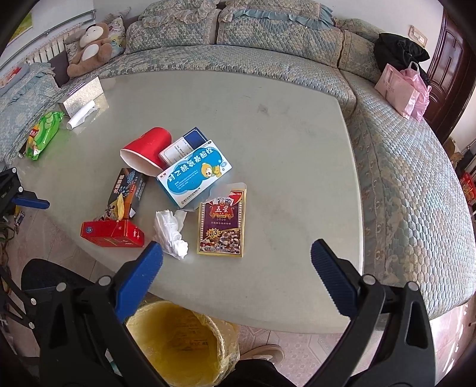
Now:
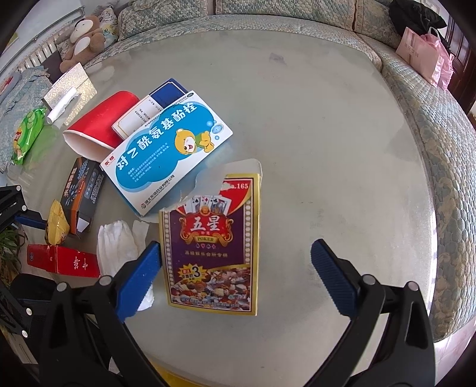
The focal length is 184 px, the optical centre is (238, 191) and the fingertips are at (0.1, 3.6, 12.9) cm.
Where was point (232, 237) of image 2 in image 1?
[233, 215]
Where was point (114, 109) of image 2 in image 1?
[157, 141]
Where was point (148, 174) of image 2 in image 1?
[186, 186]
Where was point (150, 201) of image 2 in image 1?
[186, 200]
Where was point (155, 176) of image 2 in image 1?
[190, 187]
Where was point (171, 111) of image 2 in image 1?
[199, 151]
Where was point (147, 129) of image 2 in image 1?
[185, 160]
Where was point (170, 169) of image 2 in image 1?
[198, 184]
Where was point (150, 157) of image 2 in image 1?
[188, 177]
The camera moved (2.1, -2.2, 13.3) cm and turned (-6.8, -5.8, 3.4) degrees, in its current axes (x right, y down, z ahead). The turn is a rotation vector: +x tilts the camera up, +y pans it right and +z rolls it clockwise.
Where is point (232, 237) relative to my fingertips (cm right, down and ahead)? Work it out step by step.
Same point in image 1: (233, 215)
Lens distortion: small
Without the rotation = (233, 215) rotated by (6.8, 5.8, -3.4) degrees = (252, 193)
Disparity in y = 193 - 237 = -44 px
Pixels from centre = 193 - 191 = 2 px
Depth = (focal length * move down - pixels from centre * move ahead) / disparity = (184 * (-2.2) - 2 * 13.3) / (-44) = (-404.8 - 26.6) / (-44) = -431.4 / (-44) = 9.8 cm
Right of the camera = (x - centre x) * depth / focal length = (232 - 238) * 9.8 / 184 = -0.3 cm
Down from the camera = (y - centre y) * depth / focal length = (237 - 191) * 9.8 / 184 = 2.5 cm
From the fingertips = (right, down, depth) - fingertips = (-0.3, 2.5, 9.8) - (0.1, 3.6, 12.9) = (-0.4, -1.1, -3.1) cm
Between the fingers? no
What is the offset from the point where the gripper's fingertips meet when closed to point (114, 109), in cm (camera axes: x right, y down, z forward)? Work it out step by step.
Same point in image 1: (157, 141)
Lens distortion: too large to triangulate
Depth by eye ~ 15.2 cm
Right of the camera ~ -13.7 cm
Down from the camera ~ -9.0 cm
From the fingertips = (right, down, depth) - fingertips = (-13.7, -9.0, 15.2) - (0.1, 3.6, 12.9) = (-13.8, -12.6, 2.3) cm
Between the fingers? no
